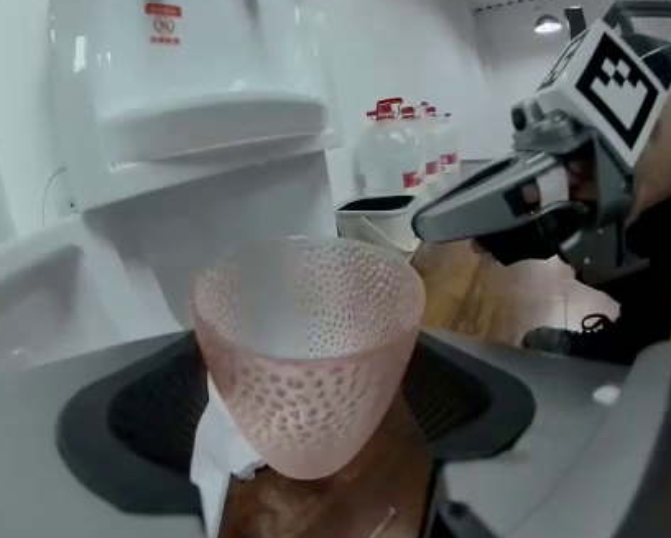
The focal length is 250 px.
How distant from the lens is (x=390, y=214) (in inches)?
27.50

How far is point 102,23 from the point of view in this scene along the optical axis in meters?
0.076

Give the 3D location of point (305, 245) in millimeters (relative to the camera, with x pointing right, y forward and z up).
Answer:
(-12, 102, 9)

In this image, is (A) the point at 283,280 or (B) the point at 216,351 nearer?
(B) the point at 216,351

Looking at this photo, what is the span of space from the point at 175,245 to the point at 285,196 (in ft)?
0.494

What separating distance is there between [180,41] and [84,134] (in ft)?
0.420

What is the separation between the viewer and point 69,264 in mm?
114

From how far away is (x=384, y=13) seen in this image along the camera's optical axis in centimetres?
103.9

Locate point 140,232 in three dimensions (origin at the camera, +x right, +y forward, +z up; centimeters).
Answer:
(-17.1, 17.8, 2.5)

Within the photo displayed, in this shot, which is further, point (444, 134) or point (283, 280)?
point (444, 134)

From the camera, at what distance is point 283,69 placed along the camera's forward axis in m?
0.226

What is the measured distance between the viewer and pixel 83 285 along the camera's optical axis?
0.409 ft

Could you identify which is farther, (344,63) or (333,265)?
(344,63)

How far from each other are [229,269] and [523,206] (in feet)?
0.563

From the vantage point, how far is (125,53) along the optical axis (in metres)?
0.104

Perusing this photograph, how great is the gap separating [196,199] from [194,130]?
87mm

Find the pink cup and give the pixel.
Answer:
(306, 351)

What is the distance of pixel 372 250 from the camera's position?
3.90 inches
